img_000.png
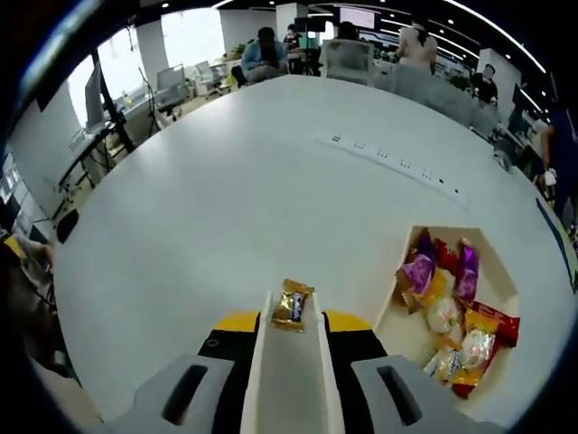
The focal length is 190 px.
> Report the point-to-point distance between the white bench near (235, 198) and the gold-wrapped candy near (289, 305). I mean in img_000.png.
143mm.
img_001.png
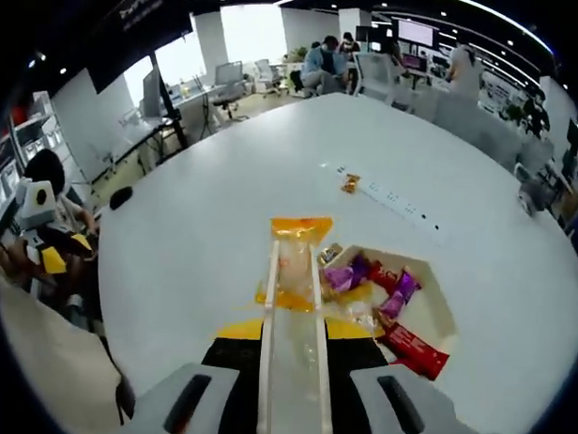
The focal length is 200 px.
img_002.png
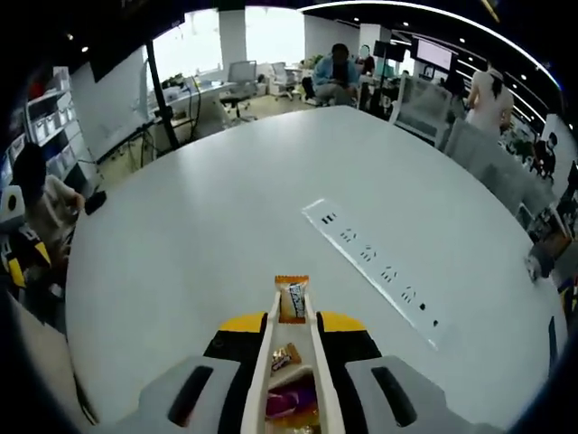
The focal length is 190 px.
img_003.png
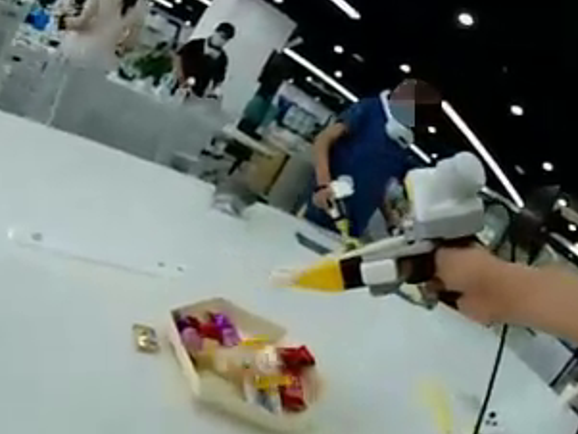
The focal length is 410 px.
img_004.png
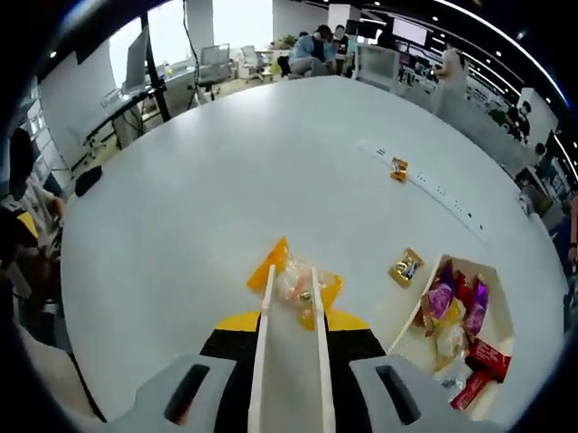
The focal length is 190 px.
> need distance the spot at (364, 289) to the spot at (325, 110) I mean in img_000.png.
409mm.
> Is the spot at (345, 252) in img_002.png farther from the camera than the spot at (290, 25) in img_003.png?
No.
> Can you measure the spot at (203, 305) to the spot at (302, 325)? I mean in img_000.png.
91mm.
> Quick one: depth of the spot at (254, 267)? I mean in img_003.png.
807mm.
